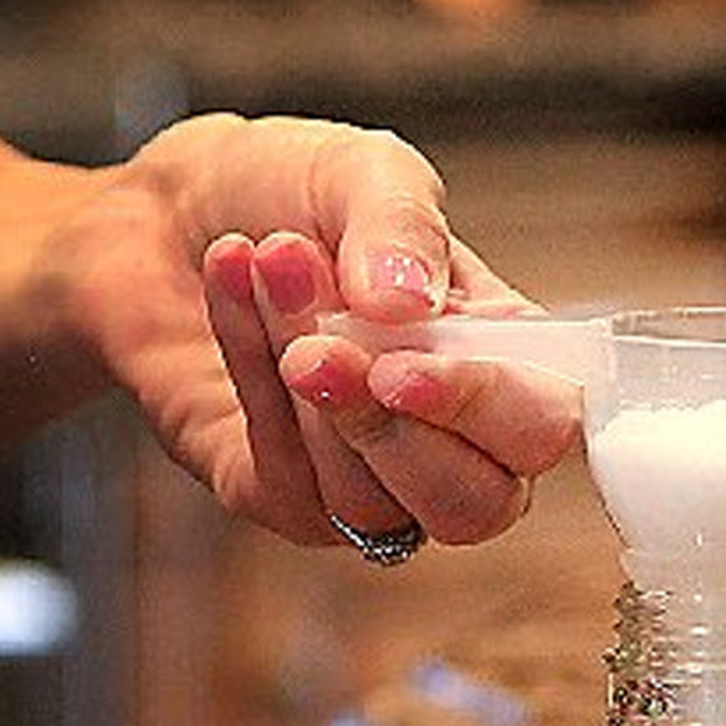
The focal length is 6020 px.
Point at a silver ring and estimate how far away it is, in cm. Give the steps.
Pixel: (382, 543)
Edge pixels: (329, 521), (419, 548)
Apparent size = √((419 - 329)² + (548 - 521)²) = 94 px
Actual size ≈ 1.8 cm
Distance from the camera = focal length × actual size / apparent size = 6020 × 1.8 / 94 = 115.3 cm
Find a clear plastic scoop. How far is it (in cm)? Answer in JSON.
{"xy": [686, 426], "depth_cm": 103.8}
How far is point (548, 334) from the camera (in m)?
1.057
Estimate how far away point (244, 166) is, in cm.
119.7
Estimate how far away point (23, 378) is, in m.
1.306
